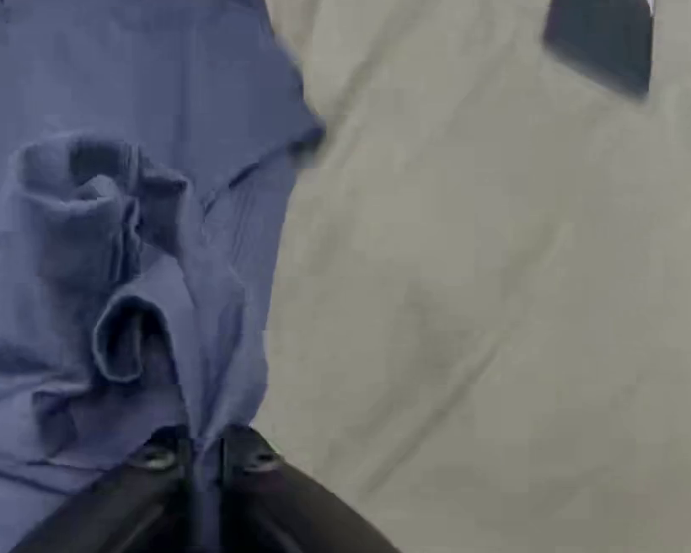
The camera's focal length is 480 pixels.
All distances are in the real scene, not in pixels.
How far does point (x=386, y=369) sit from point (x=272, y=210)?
~84 mm
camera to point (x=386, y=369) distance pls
The camera is 193 mm from point (x=386, y=369).
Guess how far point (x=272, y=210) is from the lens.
Maybe 209 mm.
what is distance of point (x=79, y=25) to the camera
Somewhere near 222 mm.
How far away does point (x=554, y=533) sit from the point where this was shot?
180 mm or so.
